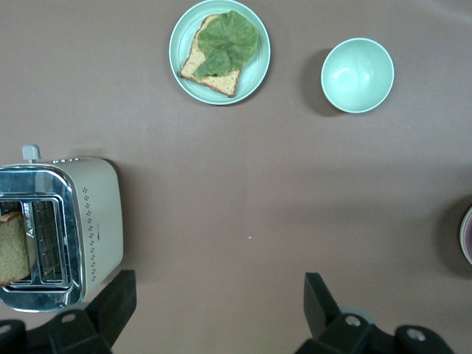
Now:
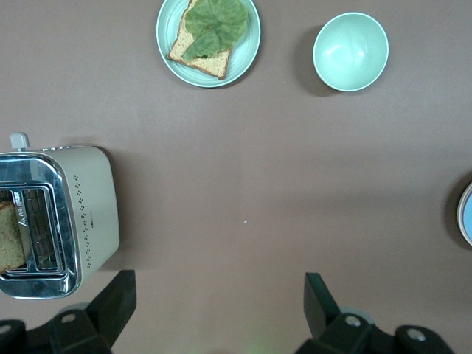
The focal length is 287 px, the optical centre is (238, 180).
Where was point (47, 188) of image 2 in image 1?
[57, 200]
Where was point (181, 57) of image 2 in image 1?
[192, 74]
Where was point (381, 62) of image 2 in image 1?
[386, 86]
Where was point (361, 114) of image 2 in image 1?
[366, 135]
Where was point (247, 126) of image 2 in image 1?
[254, 143]
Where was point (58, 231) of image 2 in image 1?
[65, 244]
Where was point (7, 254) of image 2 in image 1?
[13, 266]
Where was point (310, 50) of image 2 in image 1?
[318, 72]
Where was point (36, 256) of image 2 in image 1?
[41, 268]
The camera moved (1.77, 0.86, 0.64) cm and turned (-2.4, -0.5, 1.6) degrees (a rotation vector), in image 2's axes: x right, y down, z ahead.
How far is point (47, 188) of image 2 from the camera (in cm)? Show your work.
Same point in image 1: (57, 200)
Lens distortion: small
Corrected for the turn = (57, 200) rotated by (2.4, 0.5, -1.6) degrees = (61, 193)
Parallax in x = 61 − 47 = 14 px
Pixels from centre = 61 − 238 = -177 px
Depth = (focal length × move right − pixels from centre × move ahead) / parallax = (287 × 1.77 − (-177) × 0.64) / 14 = (507.99 − (-113.28)) / 14 = 621.27 / 14 = 44.4 cm
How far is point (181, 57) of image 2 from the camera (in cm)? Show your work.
Same point in image 1: (192, 74)
Lens distortion: small
Corrected for the turn = (192, 74) rotated by (2.4, 0.5, -1.6) degrees = (191, 62)
Parallax in x = 191 − 181 = 10 px
Pixels from centre = 191 − 238 = -47 px
Depth = (focal length × move right − pixels from centre × move ahead) / parallax = (287 × 1.77 − (-47) × 0.64) / 10 = (507.99 − (-30.08)) / 10 = 538.07 / 10 = 53.8 cm
